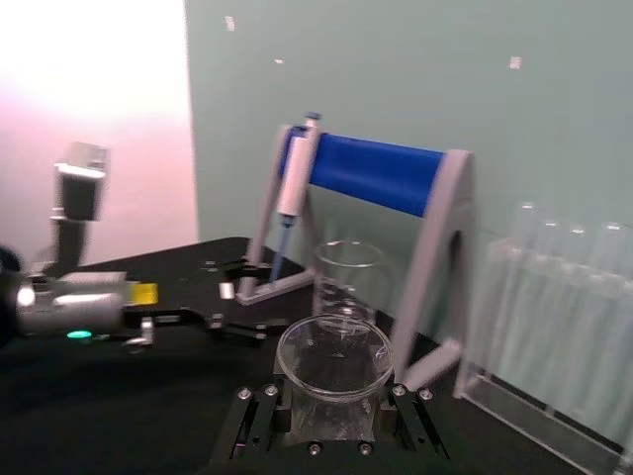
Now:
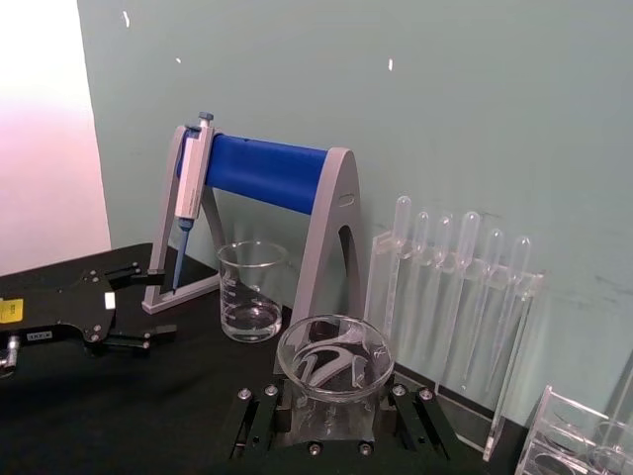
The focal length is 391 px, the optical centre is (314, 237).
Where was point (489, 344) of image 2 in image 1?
[616, 369]
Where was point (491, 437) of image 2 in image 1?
[619, 472]
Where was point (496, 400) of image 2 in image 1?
[623, 432]
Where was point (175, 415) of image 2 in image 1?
hidden
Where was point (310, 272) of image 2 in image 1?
[420, 276]
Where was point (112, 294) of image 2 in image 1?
[227, 284]
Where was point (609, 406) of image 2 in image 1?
out of view
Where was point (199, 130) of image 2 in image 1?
[306, 129]
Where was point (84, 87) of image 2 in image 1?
[186, 88]
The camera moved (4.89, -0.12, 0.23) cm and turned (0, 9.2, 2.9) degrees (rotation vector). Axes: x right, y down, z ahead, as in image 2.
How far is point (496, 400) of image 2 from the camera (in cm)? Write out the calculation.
In image 1: (623, 432)
Lens distortion: small
Without the rotation = (623, 432) rotated by (0, -9.2, -2.9) degrees = (540, 399)
Disparity in x = 540 − 496 = 44 px
Pixels from centre = 540 − 314 = 226 px
Depth = (focal length × move right − pixels from centre × move ahead) / disparity = (391 × 4.89 − 226 × 0.23) / 44 = (1911.99 − 51.98) / 44 = 1860.01 / 44 = 42.3 cm
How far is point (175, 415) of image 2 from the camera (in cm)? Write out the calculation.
In image 1: hidden, so can't triangulate
Estimated depth ≈ 40.4 cm
